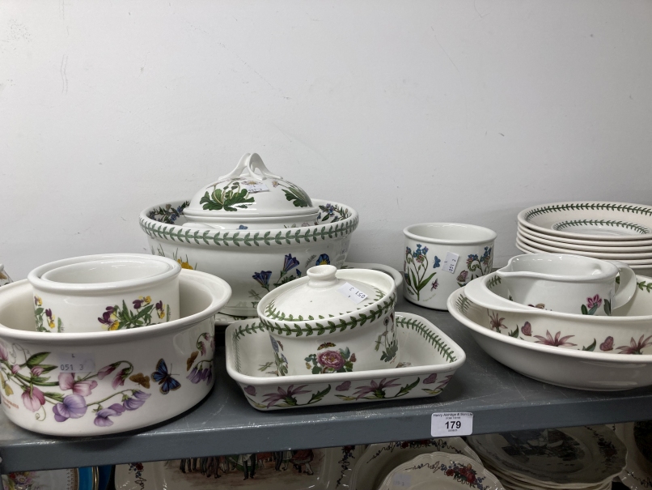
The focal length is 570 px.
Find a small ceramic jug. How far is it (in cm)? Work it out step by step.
Position in the image: (569, 283)
Endpoints: (496, 273), (635, 289)
Apparent size = sqrt((635 - 496)^2 + (289 - 273)^2) = 140 px
Real size: about 15.7 cm
Depth = focal length * real size / apparent size = 570 * 15.7 / 140 = 63.9 cm
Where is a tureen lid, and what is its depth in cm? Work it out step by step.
Position in the image: (250, 195)
Endpoints: (192, 198), (306, 195)
Apparent size = sqrt((306 - 192)^2 + (198 - 195)^2) = 114 px
Real size: about 14.4 cm
Depth = focal length * real size / apparent size = 570 * 14.4 / 114 = 72.0 cm
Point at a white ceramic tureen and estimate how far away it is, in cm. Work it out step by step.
Position in the image: (251, 232)
Endpoints: (143, 231), (352, 232)
Apparent size = sqrt((352 - 143)^2 + (232 - 231)^2) = 209 px
Real size: about 25.3 cm
Depth = focal length * real size / apparent size = 570 * 25.3 / 209 = 69.0 cm
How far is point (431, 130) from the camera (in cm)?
96.1
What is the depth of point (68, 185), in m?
0.90
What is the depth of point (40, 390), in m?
0.51
